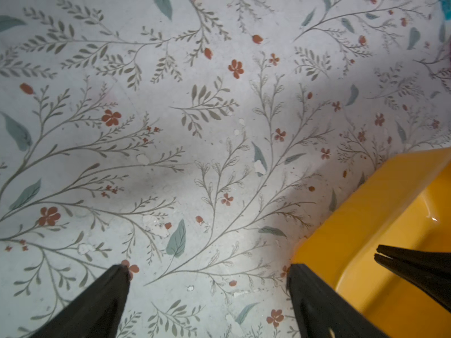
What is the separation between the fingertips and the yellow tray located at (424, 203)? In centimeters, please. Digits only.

34.3

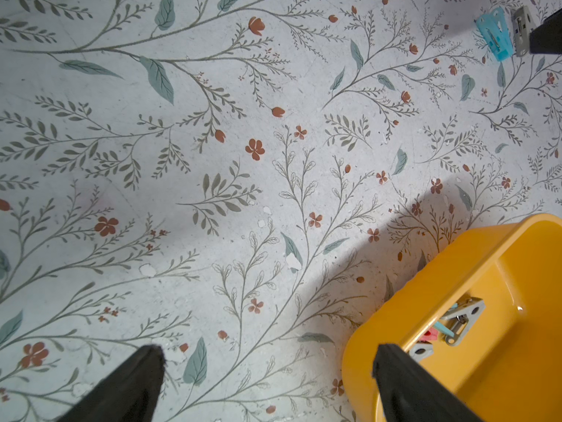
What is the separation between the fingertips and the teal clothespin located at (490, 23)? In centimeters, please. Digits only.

41.0

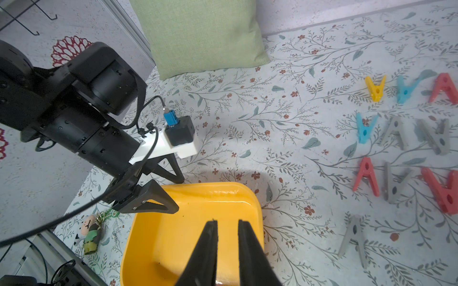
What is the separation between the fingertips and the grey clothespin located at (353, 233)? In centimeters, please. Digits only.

23.4

